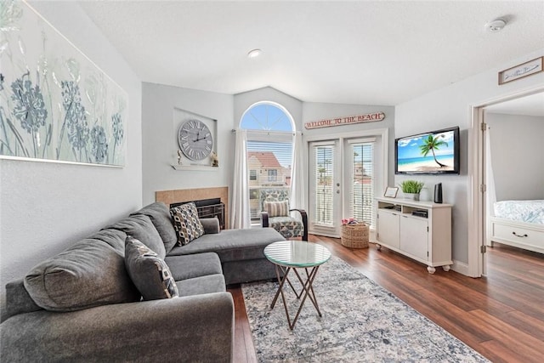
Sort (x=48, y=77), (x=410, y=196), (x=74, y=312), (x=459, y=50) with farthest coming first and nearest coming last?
(x=410, y=196), (x=459, y=50), (x=48, y=77), (x=74, y=312)

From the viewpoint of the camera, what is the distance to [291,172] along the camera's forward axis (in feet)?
15.7

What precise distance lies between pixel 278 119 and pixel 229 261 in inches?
122

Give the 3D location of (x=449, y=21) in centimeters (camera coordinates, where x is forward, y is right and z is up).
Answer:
(200, 146, 131)

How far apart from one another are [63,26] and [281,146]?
3635mm

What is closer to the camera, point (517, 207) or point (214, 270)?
point (214, 270)

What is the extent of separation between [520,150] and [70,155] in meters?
6.62

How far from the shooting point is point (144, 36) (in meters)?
2.22

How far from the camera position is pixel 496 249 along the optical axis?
382 centimetres

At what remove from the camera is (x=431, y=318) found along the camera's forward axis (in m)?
1.98

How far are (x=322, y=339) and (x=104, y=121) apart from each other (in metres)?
2.40

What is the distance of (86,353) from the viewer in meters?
0.90

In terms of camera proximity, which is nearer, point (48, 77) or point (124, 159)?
point (48, 77)

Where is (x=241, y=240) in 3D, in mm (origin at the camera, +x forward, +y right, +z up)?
(2658, -330, -641)

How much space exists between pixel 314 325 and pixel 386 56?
275cm

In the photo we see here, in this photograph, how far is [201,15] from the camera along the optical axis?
6.79 ft

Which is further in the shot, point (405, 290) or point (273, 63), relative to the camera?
point (273, 63)

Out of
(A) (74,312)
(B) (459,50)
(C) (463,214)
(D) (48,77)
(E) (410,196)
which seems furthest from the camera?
(E) (410,196)

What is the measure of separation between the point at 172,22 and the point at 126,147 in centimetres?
131

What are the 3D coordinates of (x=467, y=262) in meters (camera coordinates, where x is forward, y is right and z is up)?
(2.85, 2.29, -0.95)

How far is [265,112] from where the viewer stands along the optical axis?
472 centimetres

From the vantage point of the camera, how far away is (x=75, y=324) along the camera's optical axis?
917 millimetres

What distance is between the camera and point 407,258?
3.42 meters
